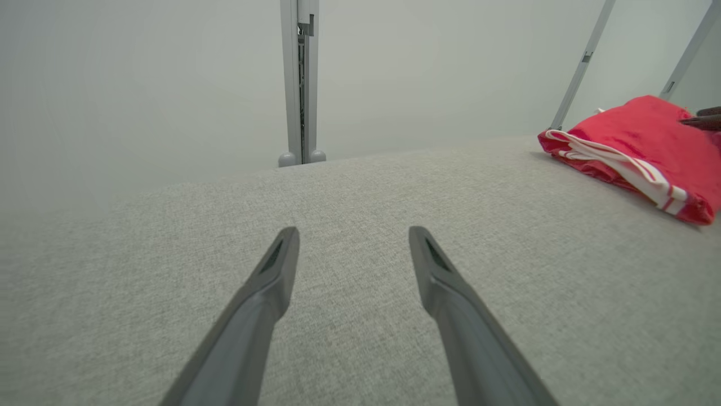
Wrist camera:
### Which has more distance from the camera: point (181,196) or point (540,290)? Format: JSON
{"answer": "point (181,196)"}

### Tell me which of point (572,93) and point (312,120) is more distant from the lens. Format: JSON
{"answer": "point (572,93)"}

### Point (52,199) to point (312,120), how far, in cm? Format: JSON
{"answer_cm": 48.7}

